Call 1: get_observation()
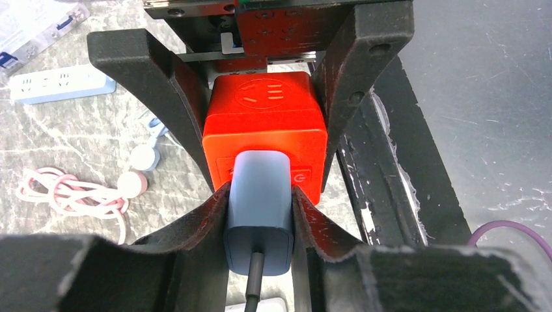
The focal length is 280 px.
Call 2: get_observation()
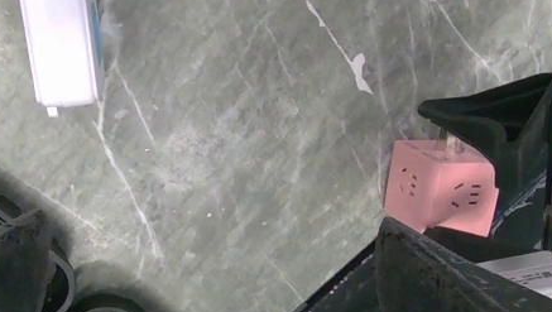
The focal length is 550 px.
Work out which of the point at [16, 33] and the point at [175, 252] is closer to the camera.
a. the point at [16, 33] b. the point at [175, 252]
a. the point at [16, 33]
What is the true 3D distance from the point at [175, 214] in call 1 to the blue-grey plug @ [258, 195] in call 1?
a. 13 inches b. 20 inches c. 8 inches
a. 13 inches
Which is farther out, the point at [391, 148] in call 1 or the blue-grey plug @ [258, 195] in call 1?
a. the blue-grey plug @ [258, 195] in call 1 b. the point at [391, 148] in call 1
b. the point at [391, 148] in call 1
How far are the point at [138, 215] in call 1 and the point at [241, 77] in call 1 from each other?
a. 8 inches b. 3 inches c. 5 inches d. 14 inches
d. 14 inches
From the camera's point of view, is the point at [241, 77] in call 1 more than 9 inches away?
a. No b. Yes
a. No
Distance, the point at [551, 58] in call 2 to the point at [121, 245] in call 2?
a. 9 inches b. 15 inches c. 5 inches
b. 15 inches
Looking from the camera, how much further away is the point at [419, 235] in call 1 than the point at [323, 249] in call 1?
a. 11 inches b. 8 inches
a. 11 inches
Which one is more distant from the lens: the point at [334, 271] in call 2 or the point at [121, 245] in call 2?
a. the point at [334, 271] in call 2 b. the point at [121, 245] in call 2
a. the point at [334, 271] in call 2
